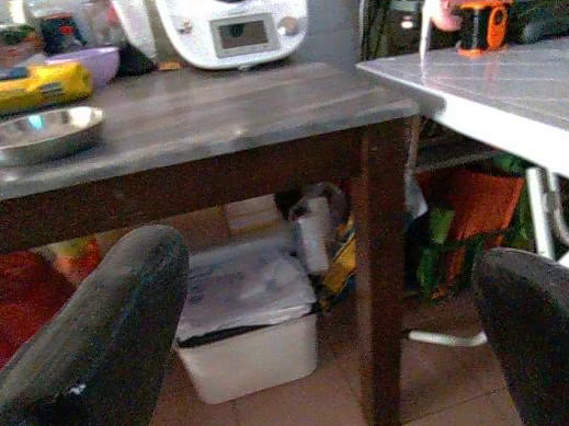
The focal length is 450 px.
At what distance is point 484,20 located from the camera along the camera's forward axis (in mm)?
769

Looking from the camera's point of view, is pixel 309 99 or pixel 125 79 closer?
pixel 309 99

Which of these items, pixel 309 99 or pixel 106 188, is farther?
pixel 309 99

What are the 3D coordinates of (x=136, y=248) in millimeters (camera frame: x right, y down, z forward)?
(-28, 7, 86)

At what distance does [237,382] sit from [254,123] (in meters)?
0.70

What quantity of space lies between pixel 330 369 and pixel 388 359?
0.30 meters

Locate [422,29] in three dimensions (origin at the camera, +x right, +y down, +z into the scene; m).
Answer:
(0.272, -0.363, 0.868)

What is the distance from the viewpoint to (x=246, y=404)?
102.6 cm

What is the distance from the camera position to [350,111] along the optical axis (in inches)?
21.63

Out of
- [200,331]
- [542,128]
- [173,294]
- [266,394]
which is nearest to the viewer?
[173,294]

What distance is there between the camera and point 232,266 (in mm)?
1066

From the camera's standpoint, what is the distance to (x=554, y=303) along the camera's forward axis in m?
0.07

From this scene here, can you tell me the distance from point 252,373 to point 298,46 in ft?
2.38

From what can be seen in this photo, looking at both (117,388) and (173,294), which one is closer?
(117,388)

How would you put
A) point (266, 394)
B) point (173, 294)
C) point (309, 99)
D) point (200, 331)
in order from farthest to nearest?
1. point (266, 394)
2. point (200, 331)
3. point (309, 99)
4. point (173, 294)

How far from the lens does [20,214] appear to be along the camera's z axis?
1.657 feet

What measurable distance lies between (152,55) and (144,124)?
489 mm

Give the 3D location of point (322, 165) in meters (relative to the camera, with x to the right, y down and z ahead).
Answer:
(0.050, -0.061, 0.576)

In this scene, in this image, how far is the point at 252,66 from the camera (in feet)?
2.83

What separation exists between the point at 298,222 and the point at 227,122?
52.4cm

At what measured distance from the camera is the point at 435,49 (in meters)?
0.88

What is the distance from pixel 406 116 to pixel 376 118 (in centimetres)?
4.2

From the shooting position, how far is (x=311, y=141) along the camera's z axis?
550mm
